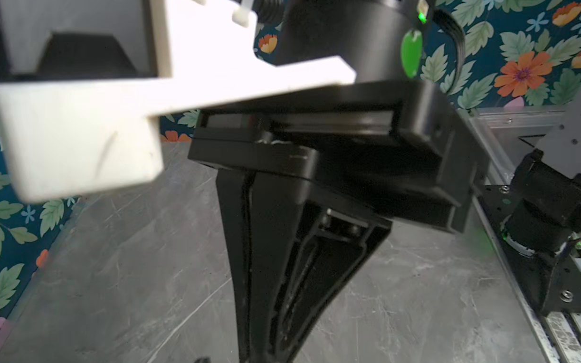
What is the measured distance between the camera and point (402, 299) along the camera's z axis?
1.499 feet

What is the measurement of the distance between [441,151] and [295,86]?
4.5 cm

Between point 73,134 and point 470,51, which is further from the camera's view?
point 470,51

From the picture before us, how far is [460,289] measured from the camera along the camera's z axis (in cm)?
46.9

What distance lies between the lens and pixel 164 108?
6.7 cm

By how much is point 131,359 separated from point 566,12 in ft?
2.81

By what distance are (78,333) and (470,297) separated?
54.2 cm

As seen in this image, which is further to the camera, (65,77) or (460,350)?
(460,350)

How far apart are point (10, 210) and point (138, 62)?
22.88 inches

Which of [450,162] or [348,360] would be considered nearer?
[450,162]

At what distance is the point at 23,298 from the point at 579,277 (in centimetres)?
79.7

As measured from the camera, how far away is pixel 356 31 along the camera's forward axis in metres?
0.12

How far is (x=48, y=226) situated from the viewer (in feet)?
1.74

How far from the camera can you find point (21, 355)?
15.21 inches

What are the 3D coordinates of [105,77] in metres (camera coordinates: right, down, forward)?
(-0.037, -0.019, 0.059)

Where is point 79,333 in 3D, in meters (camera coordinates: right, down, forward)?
(-0.303, 0.205, 0.408)

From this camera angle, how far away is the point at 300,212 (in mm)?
105

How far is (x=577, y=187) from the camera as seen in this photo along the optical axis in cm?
39.7

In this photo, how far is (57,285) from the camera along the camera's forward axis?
458 millimetres

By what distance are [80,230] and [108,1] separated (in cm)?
60.9

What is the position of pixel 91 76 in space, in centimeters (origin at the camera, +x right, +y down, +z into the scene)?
(-3.8, -1.9, 5.7)

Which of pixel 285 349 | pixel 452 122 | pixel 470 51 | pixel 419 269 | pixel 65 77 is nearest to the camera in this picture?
pixel 65 77

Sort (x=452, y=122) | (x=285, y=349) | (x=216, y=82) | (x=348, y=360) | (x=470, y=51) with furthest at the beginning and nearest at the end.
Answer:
(x=470, y=51), (x=348, y=360), (x=285, y=349), (x=452, y=122), (x=216, y=82)
